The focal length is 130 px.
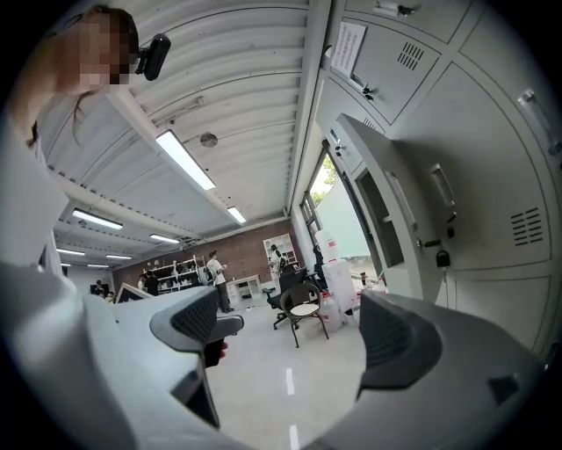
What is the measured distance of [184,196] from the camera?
97.12 inches

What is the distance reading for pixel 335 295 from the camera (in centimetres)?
155.7

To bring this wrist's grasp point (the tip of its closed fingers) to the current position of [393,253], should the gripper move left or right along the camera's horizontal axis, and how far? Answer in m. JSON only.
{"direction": "right", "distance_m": 0.490}

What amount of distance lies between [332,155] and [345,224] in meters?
1.13

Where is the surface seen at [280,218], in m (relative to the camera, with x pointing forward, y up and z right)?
(4.876, 0.281, -0.124)

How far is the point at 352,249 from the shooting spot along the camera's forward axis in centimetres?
211.3

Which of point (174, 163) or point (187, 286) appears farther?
point (187, 286)

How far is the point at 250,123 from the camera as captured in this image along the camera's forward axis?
1.51 m

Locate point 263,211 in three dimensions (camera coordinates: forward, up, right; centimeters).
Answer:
(469.3, 52.5, -71.7)

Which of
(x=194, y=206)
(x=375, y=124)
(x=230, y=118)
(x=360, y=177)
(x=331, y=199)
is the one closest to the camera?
(x=375, y=124)

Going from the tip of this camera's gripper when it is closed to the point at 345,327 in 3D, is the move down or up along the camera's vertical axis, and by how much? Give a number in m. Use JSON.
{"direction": "down", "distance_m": 1.245}

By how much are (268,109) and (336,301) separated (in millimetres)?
2642

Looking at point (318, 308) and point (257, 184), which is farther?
point (257, 184)

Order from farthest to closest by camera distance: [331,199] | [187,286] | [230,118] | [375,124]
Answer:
1. [187,286]
2. [331,199]
3. [230,118]
4. [375,124]

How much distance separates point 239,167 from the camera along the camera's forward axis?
2.28 metres

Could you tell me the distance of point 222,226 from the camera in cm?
479.9

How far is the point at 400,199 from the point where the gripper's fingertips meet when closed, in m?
0.23

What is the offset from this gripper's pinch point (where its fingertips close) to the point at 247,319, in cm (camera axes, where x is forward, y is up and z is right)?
(244.7, -203.5, -81.3)

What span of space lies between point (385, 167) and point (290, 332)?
2247 mm

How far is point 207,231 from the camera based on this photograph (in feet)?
15.65

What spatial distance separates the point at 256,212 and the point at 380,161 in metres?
4.56

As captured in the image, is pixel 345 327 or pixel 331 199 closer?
pixel 345 327

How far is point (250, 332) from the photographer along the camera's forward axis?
6.333ft

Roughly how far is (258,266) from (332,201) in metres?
3.44

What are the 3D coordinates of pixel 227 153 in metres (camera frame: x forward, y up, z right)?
(1.879, 1.164, -0.897)

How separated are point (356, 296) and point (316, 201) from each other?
2352mm

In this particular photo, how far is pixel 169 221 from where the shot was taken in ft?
10.52
